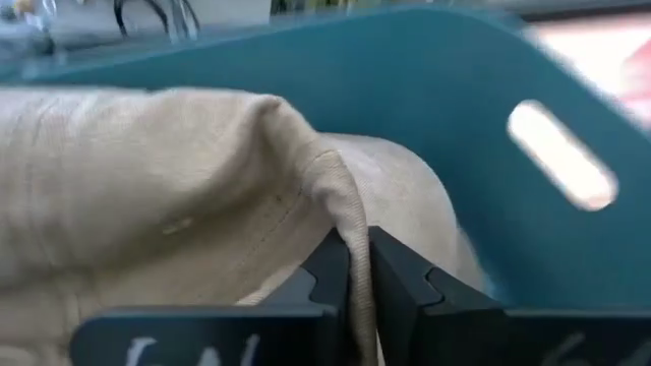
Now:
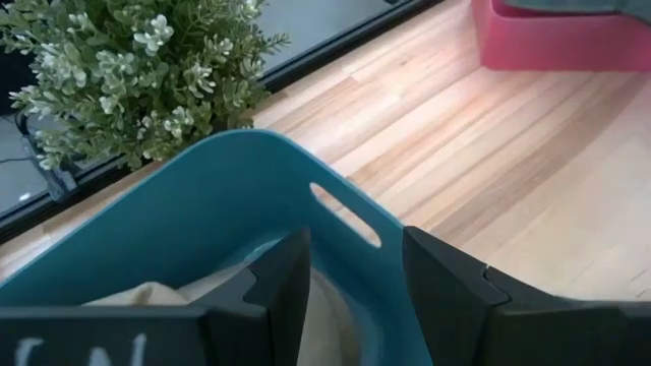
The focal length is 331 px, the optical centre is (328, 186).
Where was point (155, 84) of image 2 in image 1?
out of view
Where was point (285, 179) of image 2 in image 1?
[472, 95]
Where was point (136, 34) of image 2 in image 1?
out of view
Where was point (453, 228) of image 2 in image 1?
hidden
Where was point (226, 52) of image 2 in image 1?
out of view
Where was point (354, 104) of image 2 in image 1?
hidden
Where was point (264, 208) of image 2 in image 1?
[412, 128]
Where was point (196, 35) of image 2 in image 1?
out of view
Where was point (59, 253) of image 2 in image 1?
[218, 48]
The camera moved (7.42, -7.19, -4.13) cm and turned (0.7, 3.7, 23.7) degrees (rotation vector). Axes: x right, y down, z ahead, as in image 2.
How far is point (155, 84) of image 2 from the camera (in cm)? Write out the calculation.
Match in image 1: out of view, so can't triangulate
Depth by eye: about 19.5 cm
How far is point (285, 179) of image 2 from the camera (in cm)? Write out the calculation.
Match in image 1: (472, 95)
Lens distortion: small
Corrected for the turn = (472, 95) rotated by (-0.7, -3.7, -23.7) degrees = (401, 57)
Parallax in y = 57 - 179 = -122 px
Pixels from centre = 57 - 186 = -129 px
Depth = (focal length * move down - pixels from centre * move ahead) / parallax = (331 * (-7.19) - (-129) * (-4.13)) / (-122) = (-2379.89 - 532.77) / (-122) = -2912.66 / (-122) = 23.9 cm
